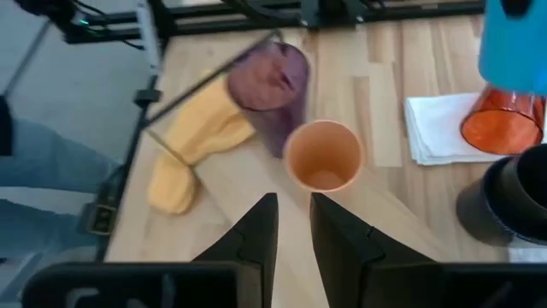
Query: which one is more distant the red-orange tumbler at pixel <505, 128> or point <57, 47>
Result: Point <57, 47>.
Query: For my depth test, please say which of point <263, 215> and point <285, 241> is the farther object.
Result: Point <285, 241>.
Query: In terms of distance to the camera, which is greater: point <431, 87> or point <161, 106>?
Result: Point <161, 106>.
Query: Tell me how far it is between point <408, 59> and the red-orange tumbler at pixel <505, 128>. Roughly is fine.
Result: ~20 centimeters.
Query: I want to know how far point <408, 59> is from the camera. Roughly is fine.
Result: ~50 centimeters.
Query: Distance of point <325, 108> from the lens? Roughly is fine.
Result: ~49 centimeters.
Query: how far is point <161, 106> from point <431, 87> in real life
Roughly is fine.
Result: ~50 centimeters.
